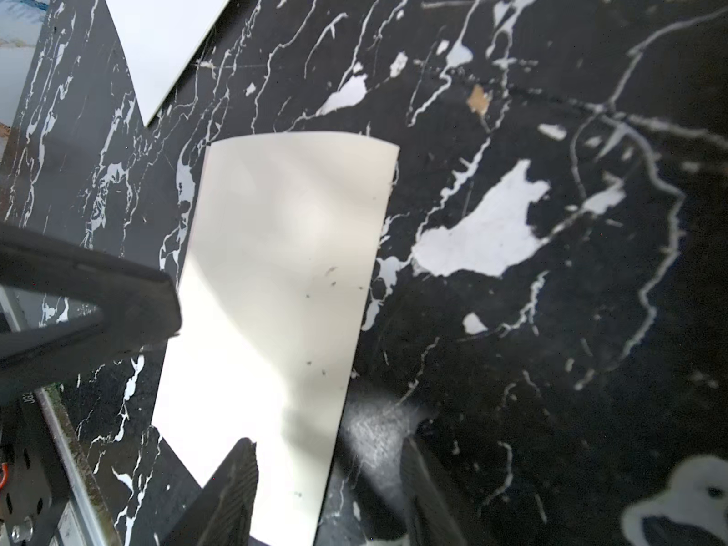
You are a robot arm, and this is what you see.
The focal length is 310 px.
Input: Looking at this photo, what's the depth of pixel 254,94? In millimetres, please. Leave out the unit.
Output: 144
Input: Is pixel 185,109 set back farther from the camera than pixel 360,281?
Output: yes
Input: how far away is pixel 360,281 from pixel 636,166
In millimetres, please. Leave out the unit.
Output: 80
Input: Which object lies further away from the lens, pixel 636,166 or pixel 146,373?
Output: pixel 146,373
